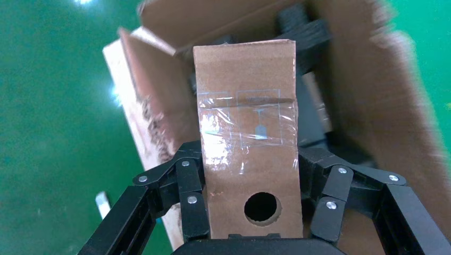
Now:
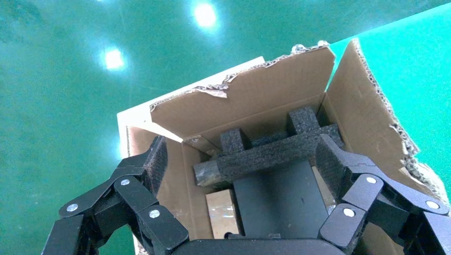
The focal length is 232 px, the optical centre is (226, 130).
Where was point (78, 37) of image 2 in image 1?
out of view
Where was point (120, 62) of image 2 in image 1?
out of view
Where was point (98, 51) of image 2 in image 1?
out of view
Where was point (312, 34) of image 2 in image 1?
out of view
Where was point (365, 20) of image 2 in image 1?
out of view
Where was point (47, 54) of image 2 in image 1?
out of view
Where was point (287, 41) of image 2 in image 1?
out of view
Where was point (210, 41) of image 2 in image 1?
out of view
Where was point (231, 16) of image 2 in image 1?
out of view
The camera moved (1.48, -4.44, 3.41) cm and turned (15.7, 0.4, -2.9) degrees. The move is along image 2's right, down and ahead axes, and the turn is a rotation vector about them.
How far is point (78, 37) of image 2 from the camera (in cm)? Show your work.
Match in image 1: out of view, so can't triangulate
Depth by eye ≈ 57.2 cm
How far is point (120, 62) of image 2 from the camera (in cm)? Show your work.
Match in image 1: out of view, so can't triangulate
Depth by eye ≈ 53.3 cm
